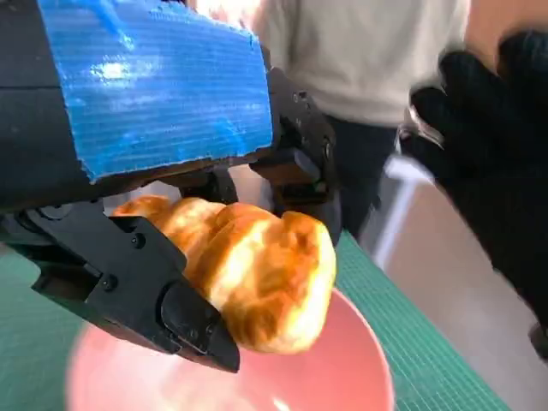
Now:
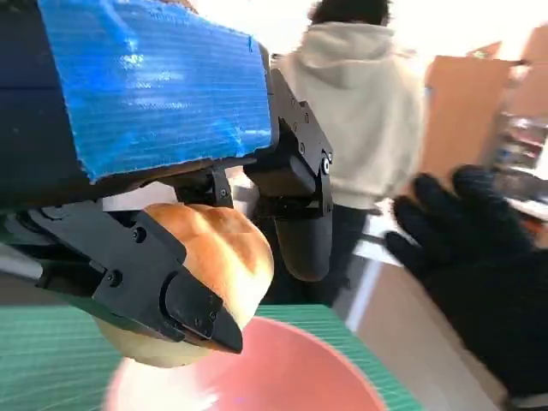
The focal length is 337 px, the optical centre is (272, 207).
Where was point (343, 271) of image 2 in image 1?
[373, 190]
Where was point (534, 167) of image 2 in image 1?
out of view
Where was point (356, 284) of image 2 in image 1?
[388, 205]
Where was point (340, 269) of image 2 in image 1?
[368, 188]
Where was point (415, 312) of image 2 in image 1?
[455, 227]
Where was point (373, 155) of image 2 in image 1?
[404, 57]
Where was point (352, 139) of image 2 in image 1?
[378, 39]
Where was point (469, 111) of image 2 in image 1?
out of view
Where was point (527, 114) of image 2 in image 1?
out of view
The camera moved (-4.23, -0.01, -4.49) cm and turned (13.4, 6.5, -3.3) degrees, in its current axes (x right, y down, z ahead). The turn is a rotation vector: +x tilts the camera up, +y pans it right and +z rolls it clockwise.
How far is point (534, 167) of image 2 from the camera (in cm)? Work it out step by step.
In image 1: out of view, so can't triangulate
Estimated depth: about 298.0 cm
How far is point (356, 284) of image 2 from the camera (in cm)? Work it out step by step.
In image 1: (388, 205)
Lens distortion: small
Without the rotation = (388, 205) rotated by (-13.4, -6.5, 3.3) degrees = (347, 290)
Disparity in x = 347 - 356 = -9 px, too small to triangulate
Estimated depth: about 131.7 cm
